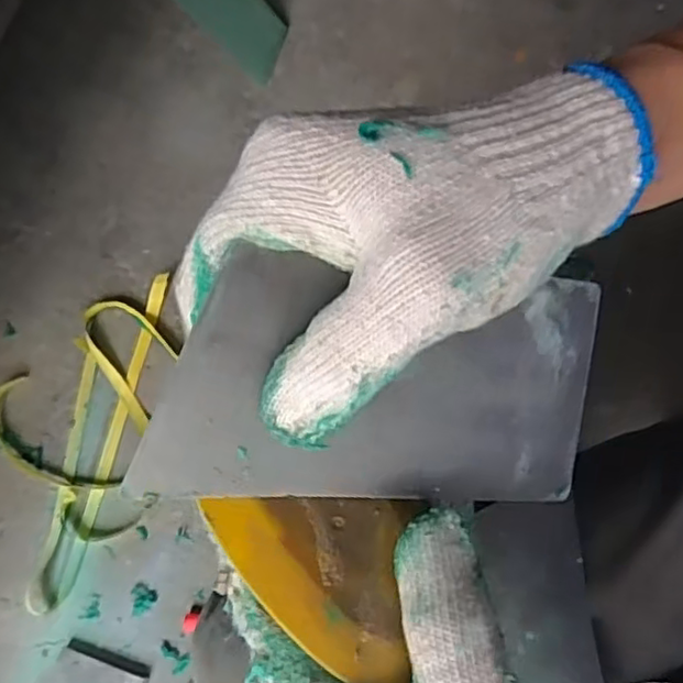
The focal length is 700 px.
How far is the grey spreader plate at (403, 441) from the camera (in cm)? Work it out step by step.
Opposite edges: (166, 377), (582, 421)
Real size ≈ 12.6 cm
Apparent size = sqrt((582 - 166)^2 + (421 - 377)^2) = 418 px
Depth = focal length * real size / apparent size = 700 * 12.6 / 418 = 21.1 cm
